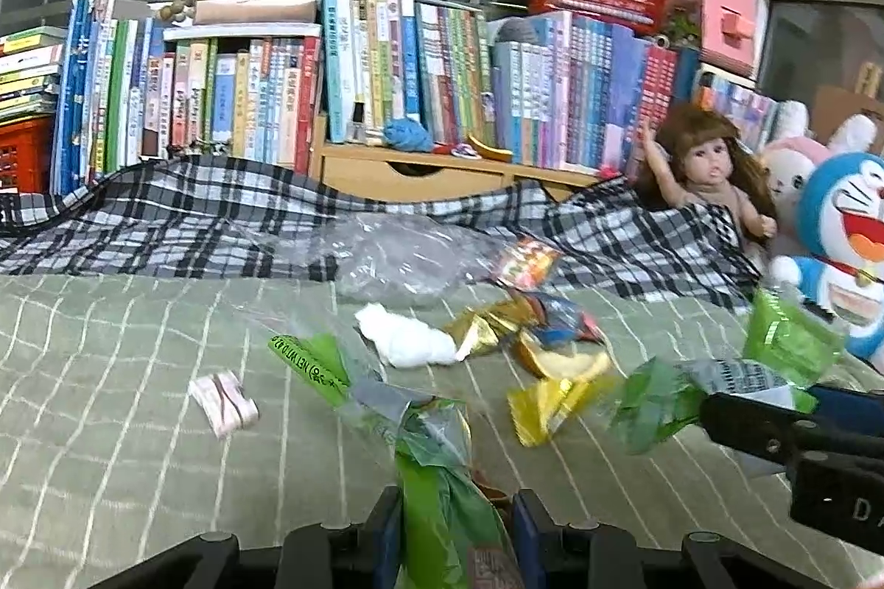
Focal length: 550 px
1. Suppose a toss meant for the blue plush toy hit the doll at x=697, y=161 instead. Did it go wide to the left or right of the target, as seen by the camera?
left
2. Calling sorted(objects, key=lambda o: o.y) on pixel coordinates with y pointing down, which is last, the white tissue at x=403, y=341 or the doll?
the white tissue
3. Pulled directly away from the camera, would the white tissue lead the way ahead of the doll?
no
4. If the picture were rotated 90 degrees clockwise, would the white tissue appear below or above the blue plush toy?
above
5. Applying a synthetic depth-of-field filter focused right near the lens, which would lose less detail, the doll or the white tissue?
the white tissue
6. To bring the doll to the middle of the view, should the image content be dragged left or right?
left
